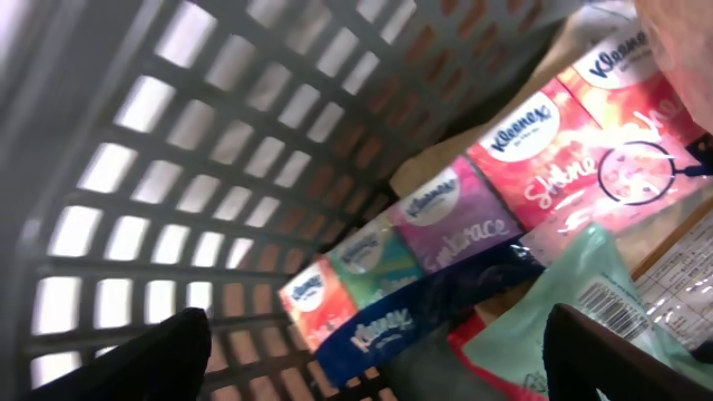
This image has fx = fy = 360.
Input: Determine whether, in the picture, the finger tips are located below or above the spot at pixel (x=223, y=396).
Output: above
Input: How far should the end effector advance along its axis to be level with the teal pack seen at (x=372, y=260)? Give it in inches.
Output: 3.9
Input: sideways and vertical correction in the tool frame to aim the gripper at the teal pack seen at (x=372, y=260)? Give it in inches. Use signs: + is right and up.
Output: 0.3, -1.9
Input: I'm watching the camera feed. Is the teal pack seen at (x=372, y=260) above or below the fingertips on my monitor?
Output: above
